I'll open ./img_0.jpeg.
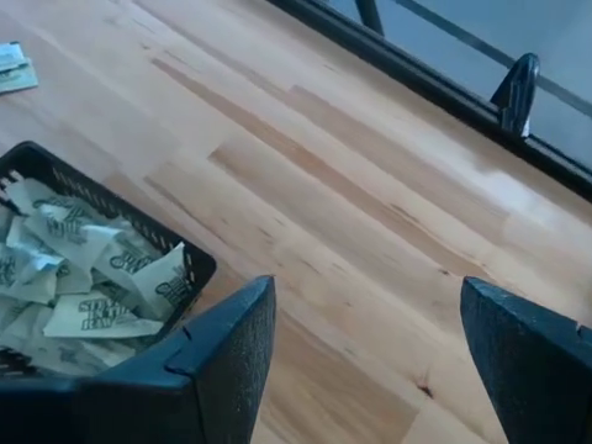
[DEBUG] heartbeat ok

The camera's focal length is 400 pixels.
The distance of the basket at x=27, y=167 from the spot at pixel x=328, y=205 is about 20.8 cm.
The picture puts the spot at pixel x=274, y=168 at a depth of 33.8 cm.
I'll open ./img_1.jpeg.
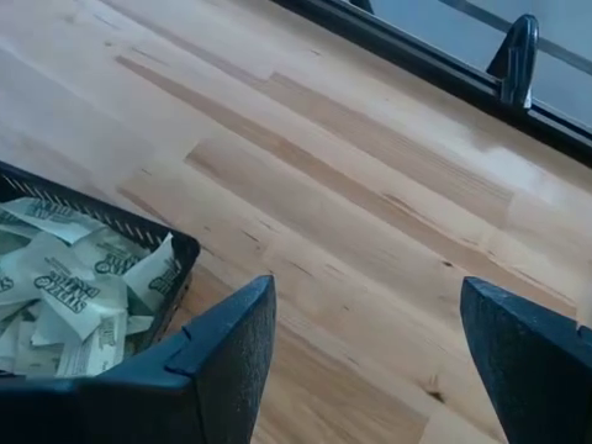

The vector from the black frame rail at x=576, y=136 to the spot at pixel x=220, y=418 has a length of 35.3 cm.
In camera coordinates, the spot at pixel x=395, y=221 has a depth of 29.4 cm.
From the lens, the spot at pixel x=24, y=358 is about 22.5 cm away.
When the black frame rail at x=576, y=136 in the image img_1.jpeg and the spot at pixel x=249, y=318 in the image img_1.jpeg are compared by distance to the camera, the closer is the spot at pixel x=249, y=318 in the image img_1.jpeg.
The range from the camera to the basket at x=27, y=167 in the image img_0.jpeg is 27.9 cm.
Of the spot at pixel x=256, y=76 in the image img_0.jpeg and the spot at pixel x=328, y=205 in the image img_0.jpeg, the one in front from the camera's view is the spot at pixel x=328, y=205 in the image img_0.jpeg.
